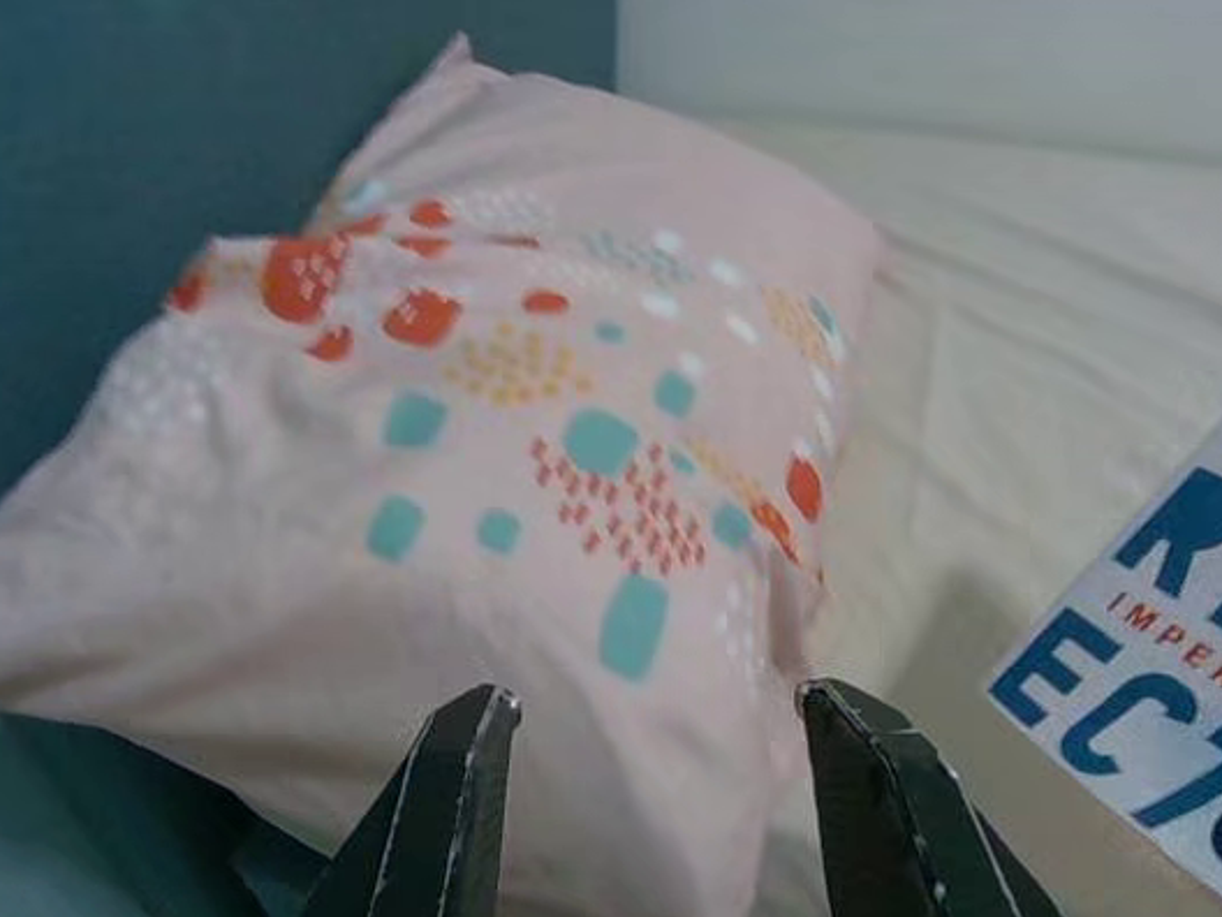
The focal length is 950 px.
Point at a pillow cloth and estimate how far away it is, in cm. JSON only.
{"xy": [501, 427], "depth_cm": 35.2}
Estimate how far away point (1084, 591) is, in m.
0.312
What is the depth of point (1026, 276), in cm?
68.9
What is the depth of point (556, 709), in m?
0.317
